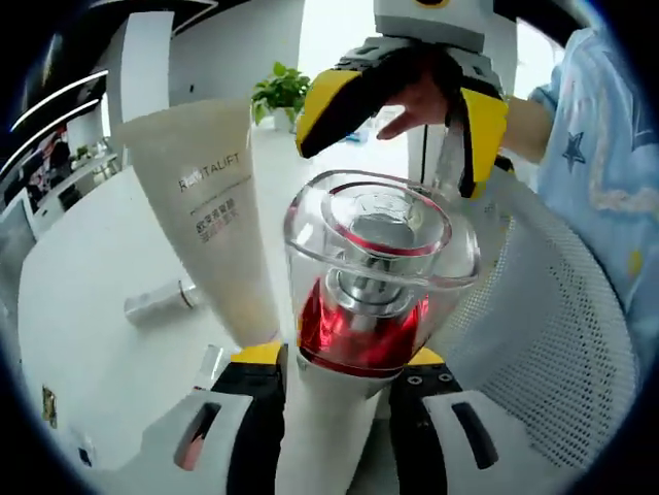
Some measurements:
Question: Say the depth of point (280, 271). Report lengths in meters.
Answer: 0.248 m

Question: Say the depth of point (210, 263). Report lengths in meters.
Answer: 0.079 m

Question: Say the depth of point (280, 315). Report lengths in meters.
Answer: 0.203 m

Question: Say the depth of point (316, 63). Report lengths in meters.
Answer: 1.788 m

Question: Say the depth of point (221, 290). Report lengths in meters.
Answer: 0.090 m

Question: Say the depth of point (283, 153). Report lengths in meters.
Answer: 0.638 m

